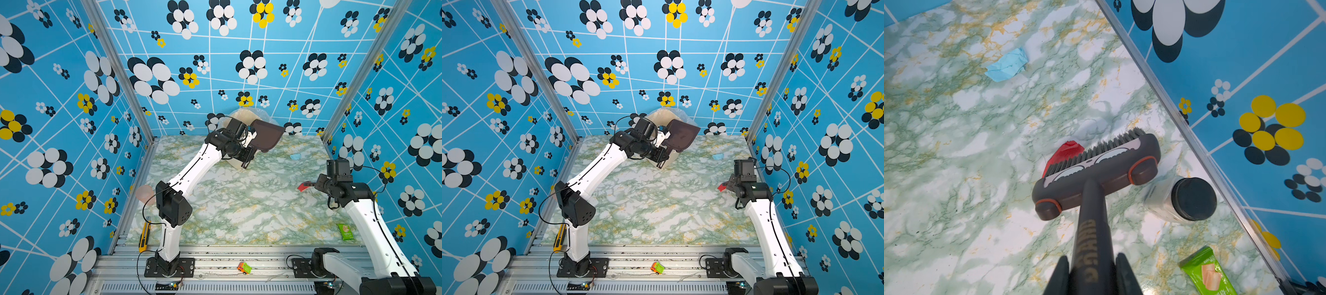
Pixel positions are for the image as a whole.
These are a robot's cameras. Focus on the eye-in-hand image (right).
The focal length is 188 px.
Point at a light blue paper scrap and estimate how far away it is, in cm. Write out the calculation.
Location: (1007, 66)
Edges: (989, 77), (1026, 55)
Size in the image = √((1026 - 989)² + (77 - 55)²) = 43 px
Actual size ≈ 7.6 cm
Distance = focal length · actual size / size in the image = 188 · 7.6 / 43 = 33.2 cm
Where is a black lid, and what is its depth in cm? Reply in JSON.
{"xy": [1180, 202], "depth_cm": 19.6}
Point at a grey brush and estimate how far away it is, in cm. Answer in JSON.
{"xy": [1095, 174], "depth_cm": 16.2}
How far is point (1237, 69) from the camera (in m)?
0.258
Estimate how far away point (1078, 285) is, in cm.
6.9
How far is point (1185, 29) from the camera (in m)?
0.304
